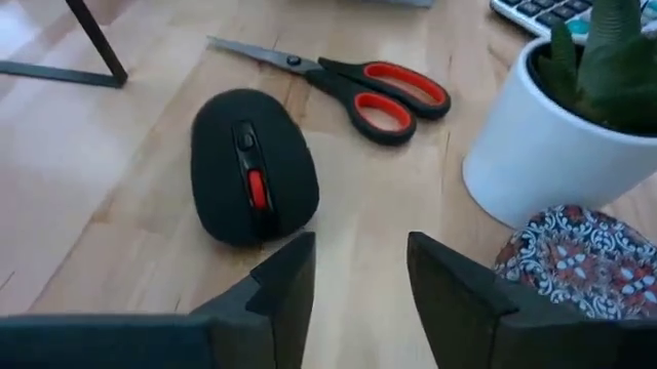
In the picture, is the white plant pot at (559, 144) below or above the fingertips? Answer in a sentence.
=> The white plant pot at (559, 144) appears above the fingertips in the picture.
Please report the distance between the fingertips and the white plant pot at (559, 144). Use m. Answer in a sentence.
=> From the fingertips, the distance to the white plant pot comes to 0.096 m.
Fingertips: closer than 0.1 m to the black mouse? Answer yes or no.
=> yes
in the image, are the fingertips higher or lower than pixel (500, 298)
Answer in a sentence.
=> The fingertips are higher in the image.
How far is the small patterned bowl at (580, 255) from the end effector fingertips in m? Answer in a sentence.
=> Measured at the fingertips, my distance to the small patterned bowl is 0.091 m.
